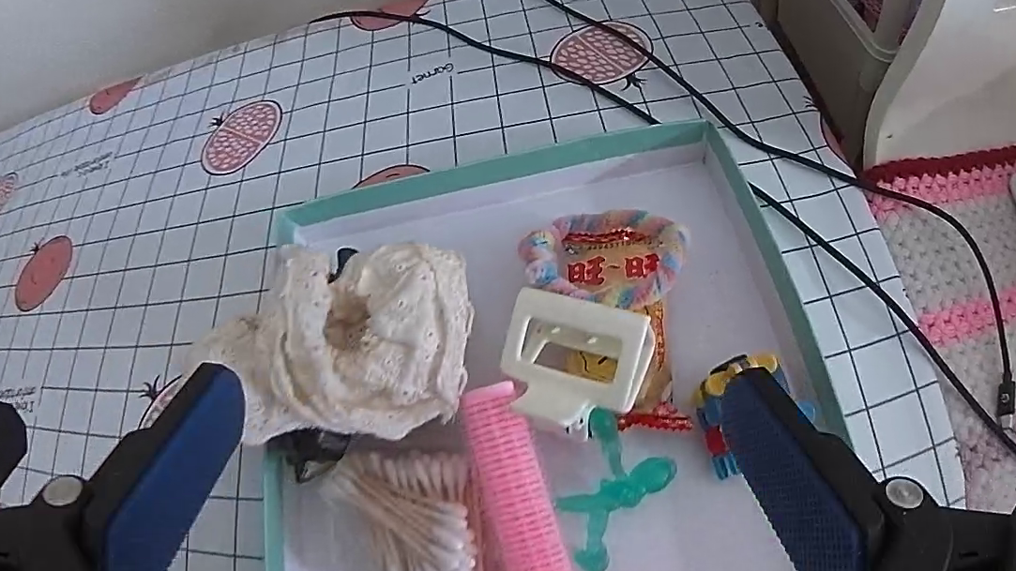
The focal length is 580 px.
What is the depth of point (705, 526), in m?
0.19
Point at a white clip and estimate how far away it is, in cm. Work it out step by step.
Location: (548, 319)
Edge pixels: (560, 429), (590, 302)
Size in pixels = √((590 - 560)² + (429 - 302)²) = 130 px
Physical size ≈ 4.6 cm
Depth = focal length × physical size / size in pixels = 580 × 4.6 / 130 = 20.5 cm
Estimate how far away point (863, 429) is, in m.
0.20
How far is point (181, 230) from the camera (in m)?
0.35
